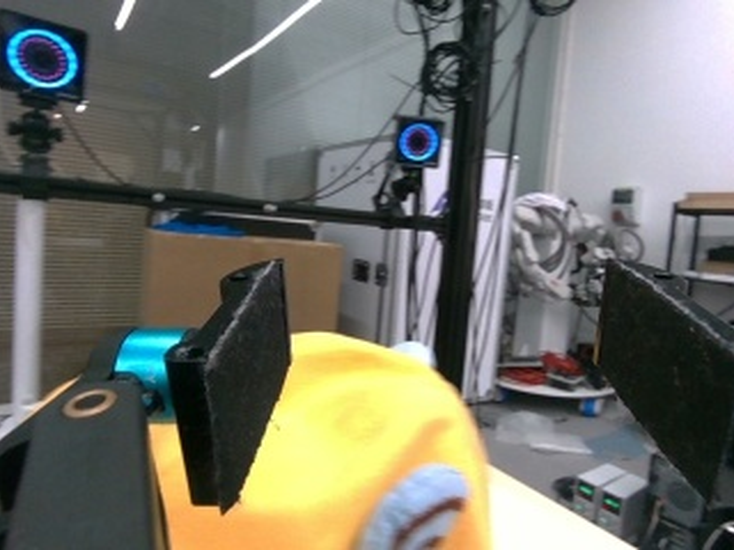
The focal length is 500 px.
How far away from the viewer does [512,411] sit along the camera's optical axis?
9.288 ft

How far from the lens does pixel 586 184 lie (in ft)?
12.137

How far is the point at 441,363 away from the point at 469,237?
0.399 metres

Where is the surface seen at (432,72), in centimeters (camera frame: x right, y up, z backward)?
(18.9, 58.2, -141.6)

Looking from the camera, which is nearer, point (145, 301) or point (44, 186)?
point (44, 186)

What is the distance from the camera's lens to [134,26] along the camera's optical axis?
7.615ft

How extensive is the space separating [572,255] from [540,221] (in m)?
0.342

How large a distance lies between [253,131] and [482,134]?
1.542m

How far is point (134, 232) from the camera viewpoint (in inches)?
94.36

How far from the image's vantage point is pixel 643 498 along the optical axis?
5.357 ft

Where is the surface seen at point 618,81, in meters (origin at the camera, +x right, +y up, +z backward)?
(1.853, 1.430, -3.559)

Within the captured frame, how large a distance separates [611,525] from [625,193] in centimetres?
251.0

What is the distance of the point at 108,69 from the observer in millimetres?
2292

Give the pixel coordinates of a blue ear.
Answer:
[418,509]

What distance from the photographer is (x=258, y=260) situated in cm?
191.3

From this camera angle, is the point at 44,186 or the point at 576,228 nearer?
the point at 44,186

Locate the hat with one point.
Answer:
[365,457]

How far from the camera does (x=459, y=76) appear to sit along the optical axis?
4.706 ft
